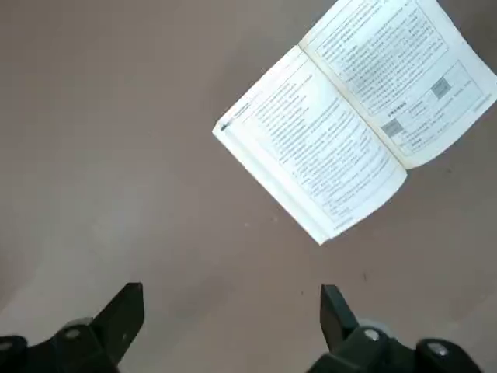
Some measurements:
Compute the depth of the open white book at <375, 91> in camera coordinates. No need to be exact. 397 mm
